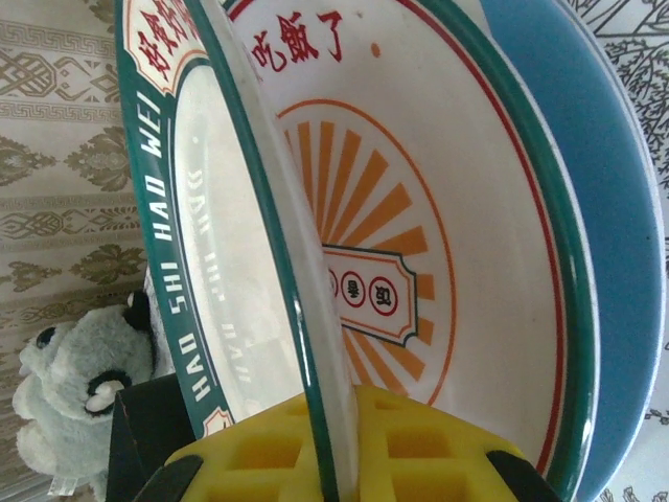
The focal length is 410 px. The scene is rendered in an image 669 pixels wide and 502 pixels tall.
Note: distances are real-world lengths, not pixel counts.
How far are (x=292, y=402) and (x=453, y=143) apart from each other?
0.067 meters

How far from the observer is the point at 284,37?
0.131m

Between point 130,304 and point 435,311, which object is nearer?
point 435,311

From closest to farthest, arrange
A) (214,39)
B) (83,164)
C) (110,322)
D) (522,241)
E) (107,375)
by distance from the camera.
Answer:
(214,39)
(522,241)
(83,164)
(107,375)
(110,322)

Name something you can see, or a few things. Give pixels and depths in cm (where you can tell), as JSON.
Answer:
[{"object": "orange sunburst", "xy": [419, 242], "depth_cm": 11.4}, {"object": "blue plate", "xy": [610, 261]}]

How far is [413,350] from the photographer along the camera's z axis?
0.122m

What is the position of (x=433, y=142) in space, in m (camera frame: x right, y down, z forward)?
(0.024, -0.027, 0.101)

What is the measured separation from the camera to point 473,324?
10.3 centimetres

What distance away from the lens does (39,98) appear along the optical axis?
0.904 feet

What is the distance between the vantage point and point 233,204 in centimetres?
17.1

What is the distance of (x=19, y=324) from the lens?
0.436 metres

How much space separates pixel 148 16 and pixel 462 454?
0.147m

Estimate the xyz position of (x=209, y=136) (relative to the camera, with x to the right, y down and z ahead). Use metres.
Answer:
(-0.050, -0.045, 0.160)

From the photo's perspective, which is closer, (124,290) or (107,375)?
(107,375)

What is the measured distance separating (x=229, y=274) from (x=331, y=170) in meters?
0.080

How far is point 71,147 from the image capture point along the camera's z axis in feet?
1.029

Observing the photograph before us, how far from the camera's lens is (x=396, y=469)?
0.059 metres

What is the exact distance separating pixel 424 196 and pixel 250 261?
93 millimetres
